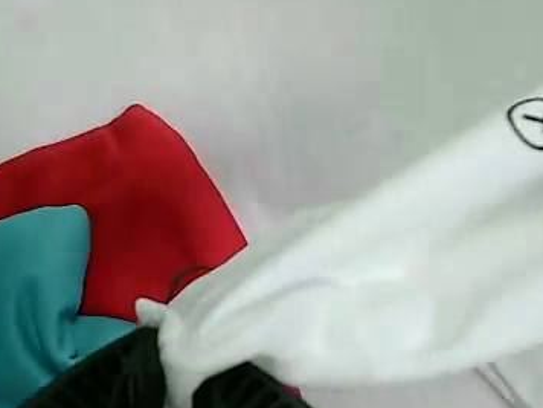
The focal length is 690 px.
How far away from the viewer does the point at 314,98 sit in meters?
0.301

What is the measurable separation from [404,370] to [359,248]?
2.8cm

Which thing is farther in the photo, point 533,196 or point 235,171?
point 235,171

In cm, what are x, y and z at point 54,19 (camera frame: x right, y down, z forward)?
(-10.3, -8.8, 32.6)

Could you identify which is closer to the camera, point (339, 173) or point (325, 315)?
point (325, 315)

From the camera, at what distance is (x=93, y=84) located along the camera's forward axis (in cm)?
32.1

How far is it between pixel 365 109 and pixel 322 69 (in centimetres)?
2.5

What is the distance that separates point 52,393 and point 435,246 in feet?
0.280

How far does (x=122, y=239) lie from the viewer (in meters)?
0.298

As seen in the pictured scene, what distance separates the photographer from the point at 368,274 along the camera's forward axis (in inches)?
5.78

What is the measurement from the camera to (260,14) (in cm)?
30.6

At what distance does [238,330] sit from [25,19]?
0.256 m

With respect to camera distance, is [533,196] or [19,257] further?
[19,257]

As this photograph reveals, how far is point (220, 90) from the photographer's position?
1.010ft

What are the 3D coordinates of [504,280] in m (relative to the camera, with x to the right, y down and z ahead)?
(0.049, 0.016, 0.154)

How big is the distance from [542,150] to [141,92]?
0.206m

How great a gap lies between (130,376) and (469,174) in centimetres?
7.9

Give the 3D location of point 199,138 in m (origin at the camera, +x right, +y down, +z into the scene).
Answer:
(-0.032, -0.029, 0.308)

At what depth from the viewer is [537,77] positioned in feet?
0.930

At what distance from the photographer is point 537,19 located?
28.3cm

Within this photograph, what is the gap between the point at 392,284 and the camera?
150 mm
